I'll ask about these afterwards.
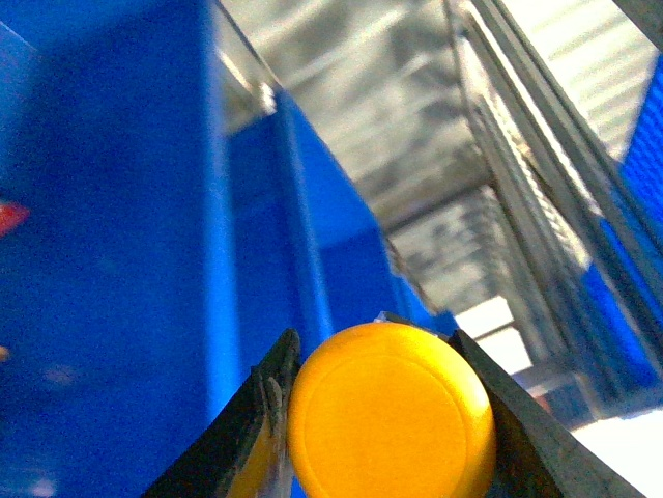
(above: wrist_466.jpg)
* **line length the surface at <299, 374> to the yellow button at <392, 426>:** 2 centimetres
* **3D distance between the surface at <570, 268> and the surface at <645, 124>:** 59 centimetres
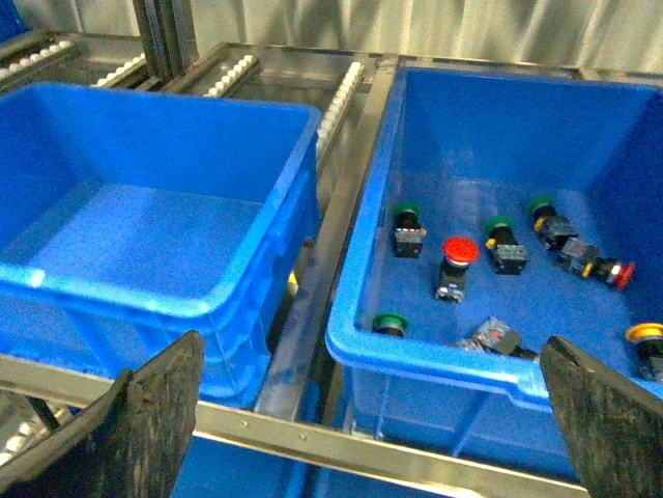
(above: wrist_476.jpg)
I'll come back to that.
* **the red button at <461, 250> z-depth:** 48 centimetres
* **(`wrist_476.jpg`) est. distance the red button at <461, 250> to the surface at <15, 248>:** 58 centimetres
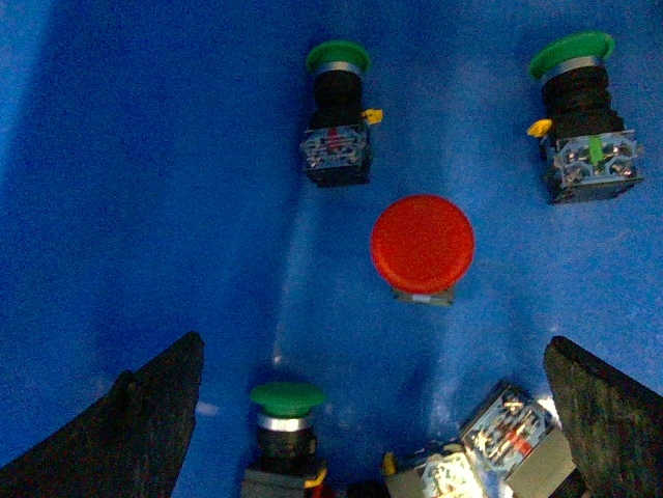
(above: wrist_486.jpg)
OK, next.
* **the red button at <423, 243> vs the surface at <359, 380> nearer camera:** the red button at <423, 243>
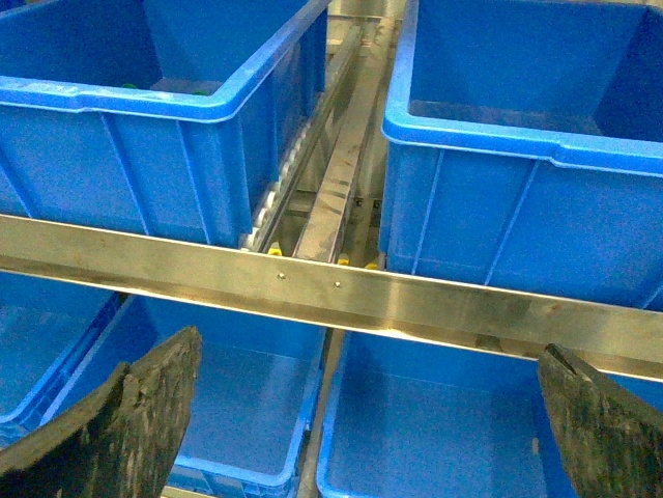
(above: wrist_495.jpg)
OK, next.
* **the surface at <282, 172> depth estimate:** 50 centimetres
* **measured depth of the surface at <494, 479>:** 76 centimetres
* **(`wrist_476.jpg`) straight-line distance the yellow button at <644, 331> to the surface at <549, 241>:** 17 centimetres
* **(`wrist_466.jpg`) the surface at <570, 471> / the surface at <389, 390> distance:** 3 centimetres
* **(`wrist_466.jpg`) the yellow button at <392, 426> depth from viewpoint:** 7 centimetres
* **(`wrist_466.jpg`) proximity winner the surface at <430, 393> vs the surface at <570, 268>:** the surface at <430, 393>
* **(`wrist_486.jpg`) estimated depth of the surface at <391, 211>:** 16 centimetres
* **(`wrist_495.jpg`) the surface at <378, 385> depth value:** 89 centimetres
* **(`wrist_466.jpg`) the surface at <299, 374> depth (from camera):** 8 centimetres
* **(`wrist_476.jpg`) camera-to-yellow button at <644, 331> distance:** 42 centimetres
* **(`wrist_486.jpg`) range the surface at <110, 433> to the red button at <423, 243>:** 12 centimetres
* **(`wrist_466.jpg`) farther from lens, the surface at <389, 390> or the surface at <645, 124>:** the surface at <645, 124>
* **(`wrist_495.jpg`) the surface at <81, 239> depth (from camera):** 40 centimetres
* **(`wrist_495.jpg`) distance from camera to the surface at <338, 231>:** 45 centimetres
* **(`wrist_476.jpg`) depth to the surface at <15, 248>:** 55 centimetres
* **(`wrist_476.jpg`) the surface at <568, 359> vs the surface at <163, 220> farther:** the surface at <163, 220>
